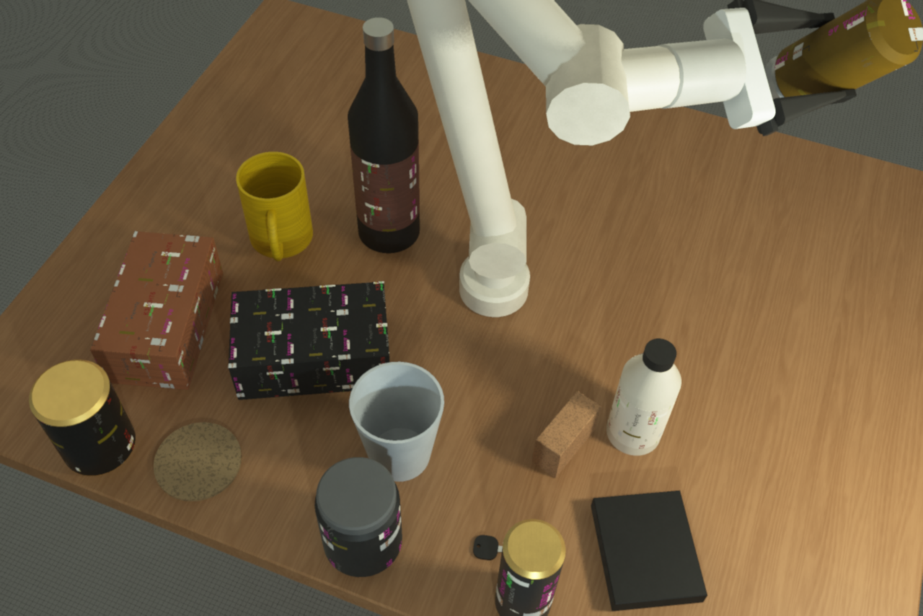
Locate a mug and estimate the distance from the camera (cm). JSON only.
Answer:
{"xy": [278, 213], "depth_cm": 109.8}

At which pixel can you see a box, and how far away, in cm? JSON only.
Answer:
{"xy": [306, 339], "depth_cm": 101.3}

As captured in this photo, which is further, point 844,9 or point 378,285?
point 844,9

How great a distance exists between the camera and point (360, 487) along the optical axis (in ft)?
2.839

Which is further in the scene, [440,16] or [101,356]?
[101,356]

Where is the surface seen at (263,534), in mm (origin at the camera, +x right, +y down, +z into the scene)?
(-194, 223, 953)

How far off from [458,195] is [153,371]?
17.08 inches

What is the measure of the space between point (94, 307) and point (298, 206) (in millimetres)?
261

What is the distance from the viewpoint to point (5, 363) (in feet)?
3.486

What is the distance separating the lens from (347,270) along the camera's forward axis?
1.151 metres

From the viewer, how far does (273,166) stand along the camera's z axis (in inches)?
44.82

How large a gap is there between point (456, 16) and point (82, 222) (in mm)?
609

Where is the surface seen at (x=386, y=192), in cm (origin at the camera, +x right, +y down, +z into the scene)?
(-8.3, -12.9, 108.4)

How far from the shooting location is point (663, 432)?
1.006 m

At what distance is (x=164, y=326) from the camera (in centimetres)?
101.8

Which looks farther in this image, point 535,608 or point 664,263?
point 664,263

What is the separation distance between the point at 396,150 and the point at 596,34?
356mm

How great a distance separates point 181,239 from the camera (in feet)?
3.570

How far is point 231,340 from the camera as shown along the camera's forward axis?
1.010 meters
